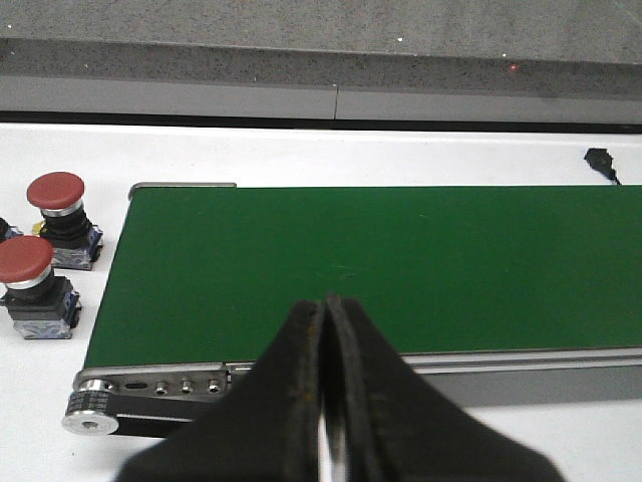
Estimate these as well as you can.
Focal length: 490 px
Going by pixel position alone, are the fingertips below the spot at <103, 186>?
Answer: Yes.
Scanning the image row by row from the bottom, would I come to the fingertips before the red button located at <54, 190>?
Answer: Yes.
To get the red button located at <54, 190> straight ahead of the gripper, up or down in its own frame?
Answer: In the gripper frame, the vertical direction toward the red button located at <54, 190> is down.
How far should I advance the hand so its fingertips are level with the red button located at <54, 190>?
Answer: 250 millimetres.
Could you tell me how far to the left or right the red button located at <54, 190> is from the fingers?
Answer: For the red button located at <54, 190>: 189 millimetres left.
